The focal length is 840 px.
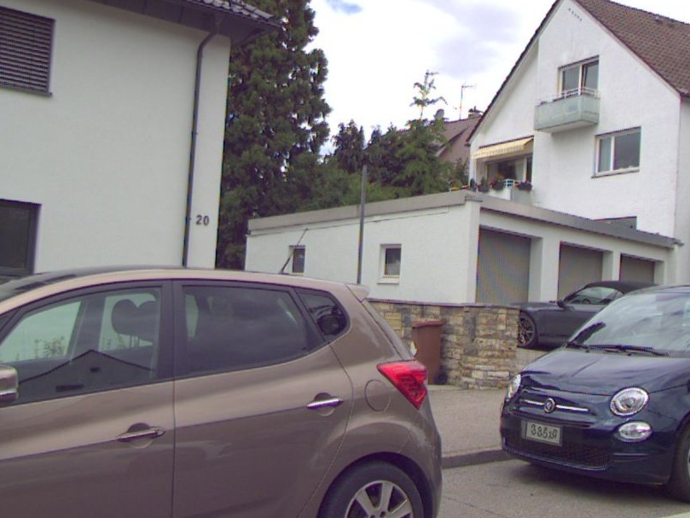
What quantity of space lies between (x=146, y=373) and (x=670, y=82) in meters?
25.7

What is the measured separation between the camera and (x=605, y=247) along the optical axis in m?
20.8

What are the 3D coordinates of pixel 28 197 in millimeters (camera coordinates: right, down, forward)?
(-4818, -896, 12418)

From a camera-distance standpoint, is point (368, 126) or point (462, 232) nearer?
point (462, 232)

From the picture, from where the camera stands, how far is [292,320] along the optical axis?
431cm

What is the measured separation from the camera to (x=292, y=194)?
35.6 meters

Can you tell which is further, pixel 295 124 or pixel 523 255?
pixel 295 124

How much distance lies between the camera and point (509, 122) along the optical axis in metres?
33.4

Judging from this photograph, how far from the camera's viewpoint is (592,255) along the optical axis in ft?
68.4

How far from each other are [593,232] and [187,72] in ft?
35.2

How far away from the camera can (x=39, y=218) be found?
1253 centimetres

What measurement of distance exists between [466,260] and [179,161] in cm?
581

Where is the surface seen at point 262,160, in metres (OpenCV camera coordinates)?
(-3.52, -3.99, 35.21)

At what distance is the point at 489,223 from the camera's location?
1747cm

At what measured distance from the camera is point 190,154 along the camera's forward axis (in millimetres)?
14148

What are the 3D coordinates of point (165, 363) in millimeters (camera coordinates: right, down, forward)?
(-834, 466, 3821)

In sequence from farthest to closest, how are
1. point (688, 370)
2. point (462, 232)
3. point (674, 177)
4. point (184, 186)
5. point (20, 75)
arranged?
point (674, 177), point (462, 232), point (184, 186), point (20, 75), point (688, 370)

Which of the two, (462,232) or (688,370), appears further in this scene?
(462,232)

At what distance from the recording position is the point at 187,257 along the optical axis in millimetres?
14100

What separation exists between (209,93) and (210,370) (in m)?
11.0

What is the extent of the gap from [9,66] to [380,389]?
1011 centimetres

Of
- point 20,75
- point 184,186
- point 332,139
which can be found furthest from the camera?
point 332,139

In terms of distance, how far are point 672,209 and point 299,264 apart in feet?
42.9
